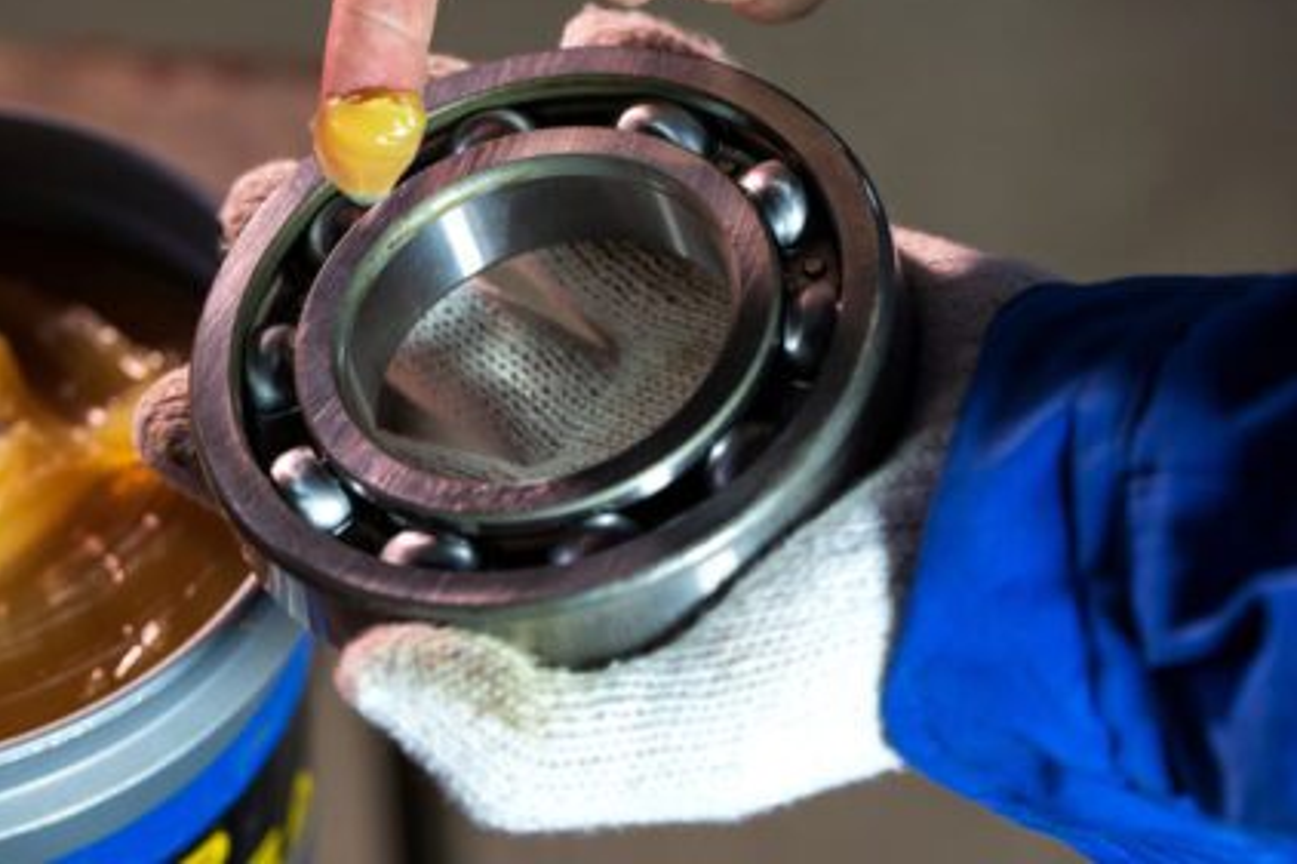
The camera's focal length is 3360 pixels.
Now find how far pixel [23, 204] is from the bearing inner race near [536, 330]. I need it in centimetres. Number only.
15.7
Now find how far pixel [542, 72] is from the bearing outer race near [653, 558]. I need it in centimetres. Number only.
13.0
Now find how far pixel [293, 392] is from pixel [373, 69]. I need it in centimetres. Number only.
6.6
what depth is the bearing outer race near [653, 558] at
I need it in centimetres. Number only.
58.0
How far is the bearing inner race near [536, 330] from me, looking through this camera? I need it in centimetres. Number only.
68.5
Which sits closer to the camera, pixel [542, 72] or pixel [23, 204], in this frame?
pixel [542, 72]
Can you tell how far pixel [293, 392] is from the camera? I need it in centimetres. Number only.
64.9
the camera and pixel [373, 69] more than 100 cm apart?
Nope
